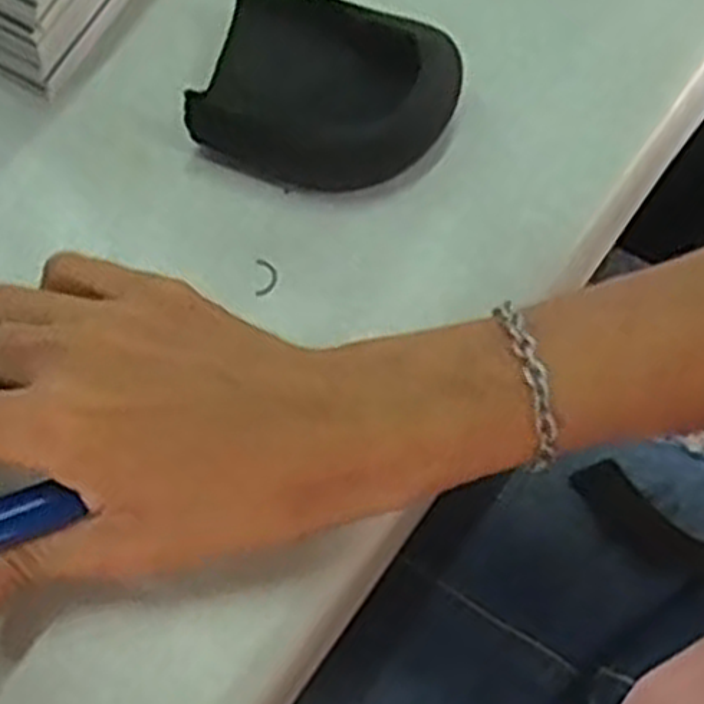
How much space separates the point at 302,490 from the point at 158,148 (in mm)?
163

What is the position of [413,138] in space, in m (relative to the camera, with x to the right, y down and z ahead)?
(0.020, -0.071, 0.372)

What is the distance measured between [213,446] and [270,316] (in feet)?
0.319

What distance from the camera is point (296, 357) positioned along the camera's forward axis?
0.308 metres

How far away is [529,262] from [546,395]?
0.098 meters

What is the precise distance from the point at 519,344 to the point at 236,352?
80mm

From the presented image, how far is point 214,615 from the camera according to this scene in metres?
0.334

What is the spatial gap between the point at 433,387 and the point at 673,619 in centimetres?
23.8

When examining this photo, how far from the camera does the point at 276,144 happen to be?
1.230ft

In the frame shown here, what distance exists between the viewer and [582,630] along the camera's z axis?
0.499 metres

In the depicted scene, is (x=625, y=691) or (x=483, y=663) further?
(x=483, y=663)

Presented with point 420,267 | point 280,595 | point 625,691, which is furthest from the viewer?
point 625,691

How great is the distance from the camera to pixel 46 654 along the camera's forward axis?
32.4 centimetres

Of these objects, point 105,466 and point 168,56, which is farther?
point 168,56

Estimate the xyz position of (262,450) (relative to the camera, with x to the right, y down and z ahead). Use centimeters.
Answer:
(-2.5, 2.7, 29.0)

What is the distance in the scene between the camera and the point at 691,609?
0.469 meters

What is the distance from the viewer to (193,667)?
1.078 feet

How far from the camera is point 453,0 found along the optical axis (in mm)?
419

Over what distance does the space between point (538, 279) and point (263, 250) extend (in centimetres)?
9.7

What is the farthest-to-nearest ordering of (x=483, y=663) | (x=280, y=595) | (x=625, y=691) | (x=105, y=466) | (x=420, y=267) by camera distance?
(x=483, y=663) → (x=625, y=691) → (x=420, y=267) → (x=280, y=595) → (x=105, y=466)

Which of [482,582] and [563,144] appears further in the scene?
[482,582]

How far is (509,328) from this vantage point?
310 mm

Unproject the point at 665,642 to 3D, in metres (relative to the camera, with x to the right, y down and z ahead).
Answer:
(0.140, 0.130, 0.470)
